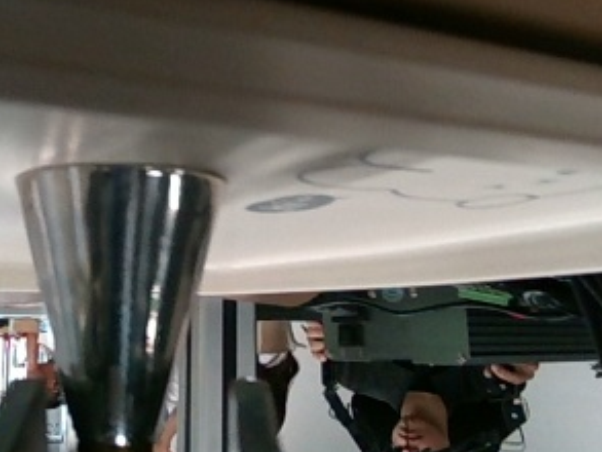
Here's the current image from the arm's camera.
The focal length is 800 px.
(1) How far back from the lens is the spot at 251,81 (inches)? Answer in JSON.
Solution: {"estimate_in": 3.5}
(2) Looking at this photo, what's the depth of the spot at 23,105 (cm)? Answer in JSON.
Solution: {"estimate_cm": 9.6}
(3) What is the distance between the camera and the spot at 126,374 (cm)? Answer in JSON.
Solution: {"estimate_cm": 14.0}
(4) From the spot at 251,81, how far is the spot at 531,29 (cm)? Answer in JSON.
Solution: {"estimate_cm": 3.4}
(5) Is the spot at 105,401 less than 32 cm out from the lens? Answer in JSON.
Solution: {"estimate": true}
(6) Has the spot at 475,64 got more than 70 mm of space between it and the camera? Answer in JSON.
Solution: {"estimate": true}
